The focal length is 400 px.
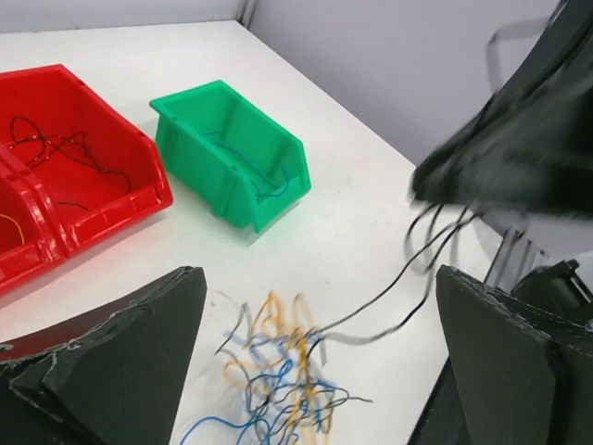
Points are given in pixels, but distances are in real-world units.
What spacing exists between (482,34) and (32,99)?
0.641 m

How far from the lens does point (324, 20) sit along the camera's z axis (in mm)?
792

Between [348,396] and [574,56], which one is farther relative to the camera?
[348,396]

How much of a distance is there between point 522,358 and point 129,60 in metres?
0.674

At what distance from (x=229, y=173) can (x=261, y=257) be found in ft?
0.340

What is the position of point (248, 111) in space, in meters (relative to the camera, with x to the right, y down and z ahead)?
(-0.060, -0.142, 0.523)

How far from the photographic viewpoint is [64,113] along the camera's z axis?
0.449 meters

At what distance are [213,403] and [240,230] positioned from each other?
0.201 metres

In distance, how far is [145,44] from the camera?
0.667 m

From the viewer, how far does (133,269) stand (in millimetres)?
402

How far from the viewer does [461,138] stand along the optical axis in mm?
157

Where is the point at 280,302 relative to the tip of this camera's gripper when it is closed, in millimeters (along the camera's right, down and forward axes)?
(-25, 67, 290)

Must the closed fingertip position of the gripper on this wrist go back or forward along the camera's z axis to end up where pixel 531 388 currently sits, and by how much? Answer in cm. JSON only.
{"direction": "back", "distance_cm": 7.2}

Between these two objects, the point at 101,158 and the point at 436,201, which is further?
the point at 101,158

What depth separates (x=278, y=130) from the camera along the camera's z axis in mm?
511

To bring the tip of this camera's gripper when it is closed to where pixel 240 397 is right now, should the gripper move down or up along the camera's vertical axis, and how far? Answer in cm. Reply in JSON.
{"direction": "down", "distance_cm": 13.5}

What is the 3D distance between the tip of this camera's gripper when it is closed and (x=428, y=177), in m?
0.057

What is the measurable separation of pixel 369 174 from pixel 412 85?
21.5cm

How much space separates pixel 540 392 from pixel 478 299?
0.110 ft

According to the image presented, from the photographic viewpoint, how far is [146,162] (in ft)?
1.375

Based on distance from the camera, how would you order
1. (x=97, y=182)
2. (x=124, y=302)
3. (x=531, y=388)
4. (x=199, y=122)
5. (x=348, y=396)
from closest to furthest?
1. (x=531, y=388)
2. (x=124, y=302)
3. (x=348, y=396)
4. (x=97, y=182)
5. (x=199, y=122)

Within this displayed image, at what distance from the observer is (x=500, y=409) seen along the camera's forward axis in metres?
0.091

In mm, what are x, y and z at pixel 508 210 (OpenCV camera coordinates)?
(88, -5, 161)

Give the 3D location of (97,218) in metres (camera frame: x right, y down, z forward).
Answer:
(-0.179, -0.004, 0.374)

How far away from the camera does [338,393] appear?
1.294 ft

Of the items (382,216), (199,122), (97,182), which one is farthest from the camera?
(382,216)

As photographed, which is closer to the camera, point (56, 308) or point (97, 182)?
point (56, 308)
